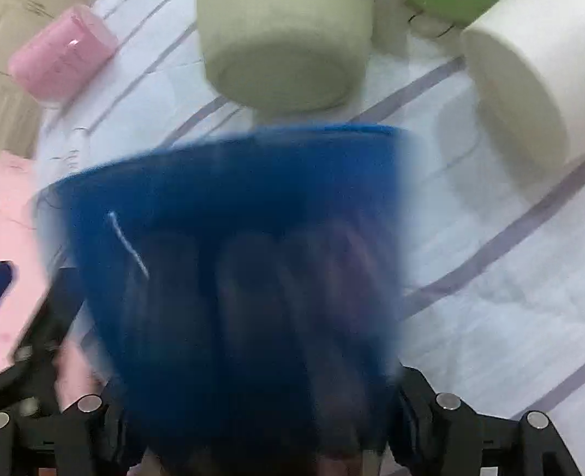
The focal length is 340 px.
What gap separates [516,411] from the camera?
0.246ft

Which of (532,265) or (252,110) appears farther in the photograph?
(252,110)

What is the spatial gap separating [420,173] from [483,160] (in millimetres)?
22

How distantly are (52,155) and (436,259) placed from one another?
0.237m

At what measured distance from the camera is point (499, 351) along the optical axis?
3.21 inches

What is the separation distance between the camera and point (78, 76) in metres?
0.185

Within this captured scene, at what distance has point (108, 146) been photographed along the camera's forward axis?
0.159 meters

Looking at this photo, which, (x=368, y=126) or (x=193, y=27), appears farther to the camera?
(x=193, y=27)

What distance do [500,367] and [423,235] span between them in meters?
0.047

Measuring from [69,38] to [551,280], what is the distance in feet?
0.921

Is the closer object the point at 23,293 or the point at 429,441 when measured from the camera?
the point at 429,441

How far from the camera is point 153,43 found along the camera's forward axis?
16.1cm

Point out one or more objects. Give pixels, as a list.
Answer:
- blue translucent cup (240, 271)

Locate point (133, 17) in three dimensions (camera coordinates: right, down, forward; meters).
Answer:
(-0.106, -0.156, 0.179)

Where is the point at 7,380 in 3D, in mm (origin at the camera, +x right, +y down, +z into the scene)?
(-91, 45, 72)

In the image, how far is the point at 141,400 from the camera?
0.194ft

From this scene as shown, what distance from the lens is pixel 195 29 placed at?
0.149 metres

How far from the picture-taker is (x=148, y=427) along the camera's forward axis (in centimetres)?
6.1
